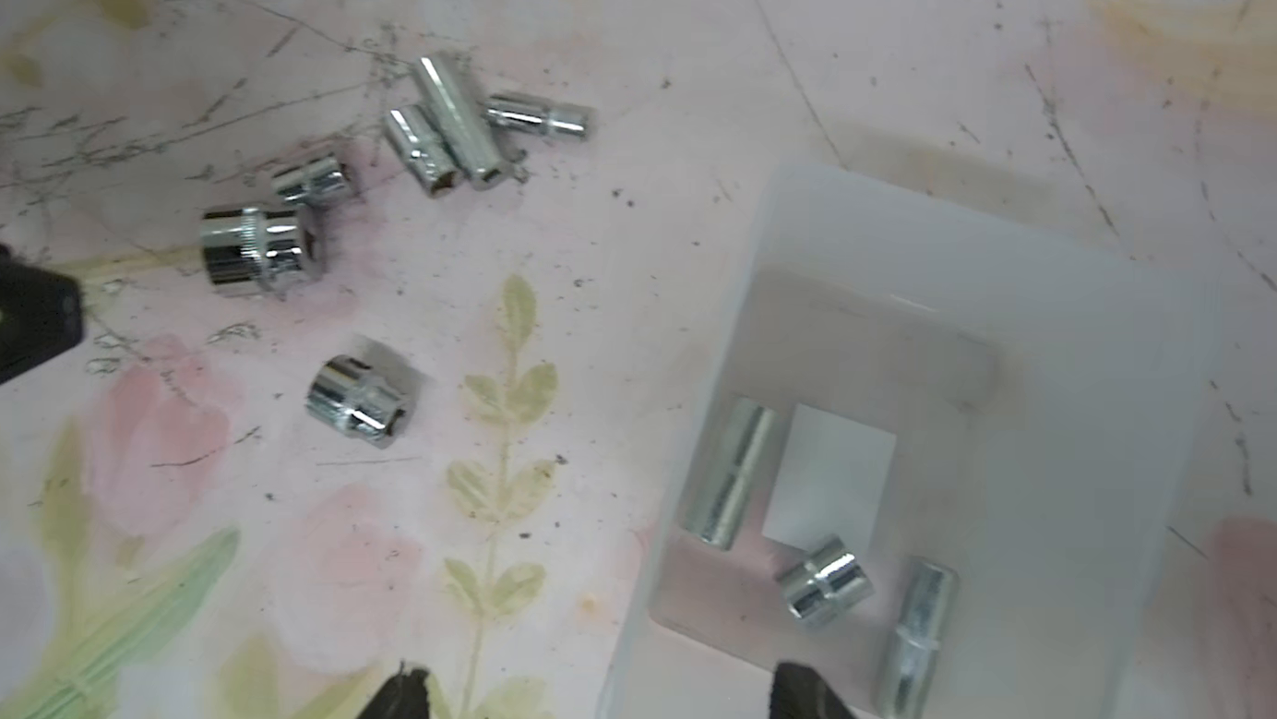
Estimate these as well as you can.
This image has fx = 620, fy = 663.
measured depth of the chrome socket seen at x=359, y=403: 0.216m
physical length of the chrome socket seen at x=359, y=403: 0.034m
